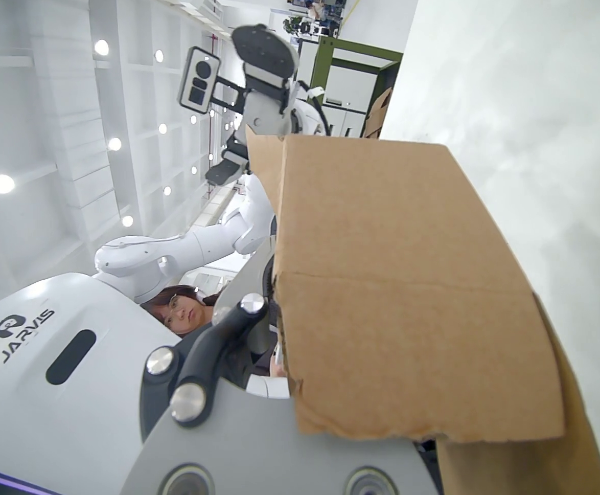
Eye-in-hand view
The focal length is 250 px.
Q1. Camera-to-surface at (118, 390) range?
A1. 0.29 metres from the camera.

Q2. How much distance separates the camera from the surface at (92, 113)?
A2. Its depth is about 3.32 metres.

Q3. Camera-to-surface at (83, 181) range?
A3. Roughly 3.46 metres from the viewpoint.

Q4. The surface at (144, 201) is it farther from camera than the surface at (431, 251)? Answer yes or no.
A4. Yes.

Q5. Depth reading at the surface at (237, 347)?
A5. About 0.08 metres.

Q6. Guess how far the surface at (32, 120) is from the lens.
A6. 2.73 metres.

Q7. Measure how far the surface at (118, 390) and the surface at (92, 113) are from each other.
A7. Roughly 4.79 metres.

